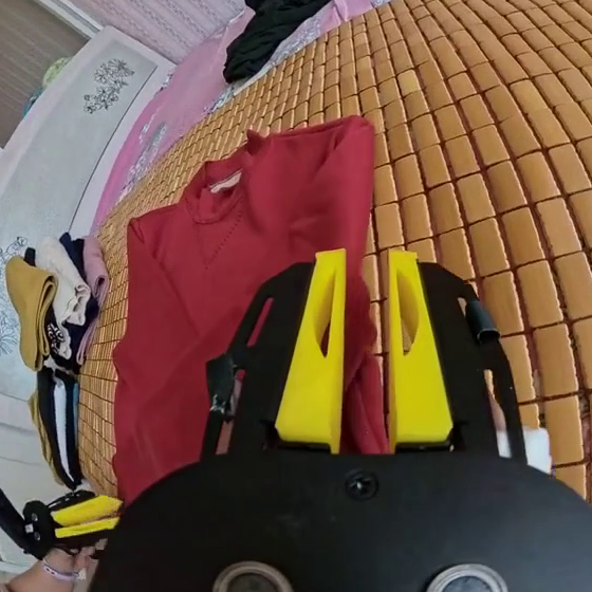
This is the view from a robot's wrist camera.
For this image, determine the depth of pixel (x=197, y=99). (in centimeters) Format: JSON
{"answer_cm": 77.2}
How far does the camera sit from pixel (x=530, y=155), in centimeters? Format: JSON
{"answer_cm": 15.7}
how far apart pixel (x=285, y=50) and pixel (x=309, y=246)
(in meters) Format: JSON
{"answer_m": 0.524}
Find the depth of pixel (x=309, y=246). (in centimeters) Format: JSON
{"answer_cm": 27.1}
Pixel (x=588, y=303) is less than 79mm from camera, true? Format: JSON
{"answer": false}
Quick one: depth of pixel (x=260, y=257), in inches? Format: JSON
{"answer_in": 12.6}
